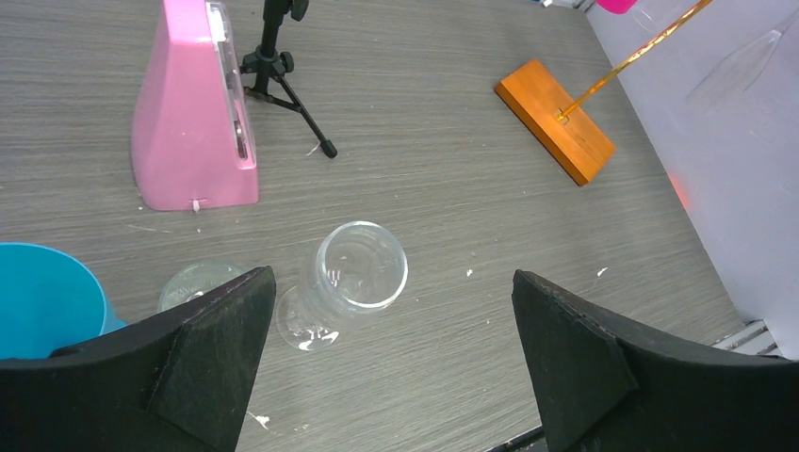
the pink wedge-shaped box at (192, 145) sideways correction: left: 16.3 cm
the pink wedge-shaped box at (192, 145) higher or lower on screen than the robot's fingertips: higher
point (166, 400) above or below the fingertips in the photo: below
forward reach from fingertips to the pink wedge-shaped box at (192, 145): 17.9 cm
